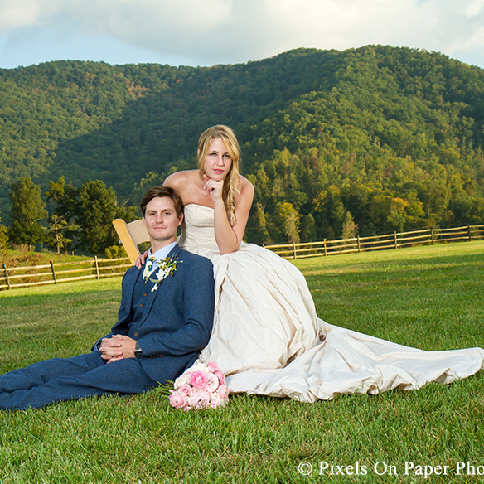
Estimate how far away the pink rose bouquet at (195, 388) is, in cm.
241.4
